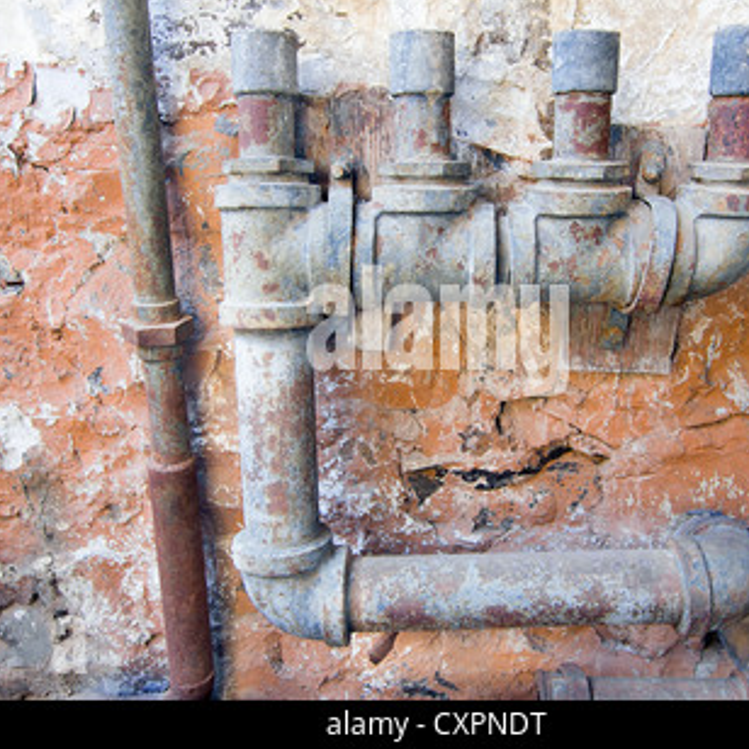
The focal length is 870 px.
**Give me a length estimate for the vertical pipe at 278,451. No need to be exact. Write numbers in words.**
twenty centimetres

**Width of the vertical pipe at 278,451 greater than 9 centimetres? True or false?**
false

